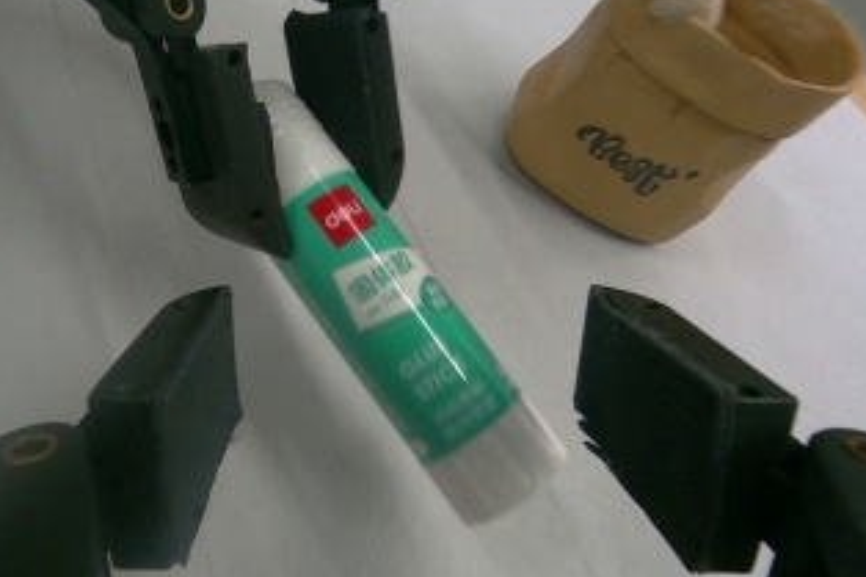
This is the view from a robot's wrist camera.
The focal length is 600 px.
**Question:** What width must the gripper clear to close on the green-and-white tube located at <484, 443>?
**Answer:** 2.3 cm wide.

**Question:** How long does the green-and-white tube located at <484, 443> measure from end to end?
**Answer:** Somewhere around 7.8 cm.

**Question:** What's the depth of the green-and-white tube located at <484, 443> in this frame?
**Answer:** Depth: 10.6 cm.

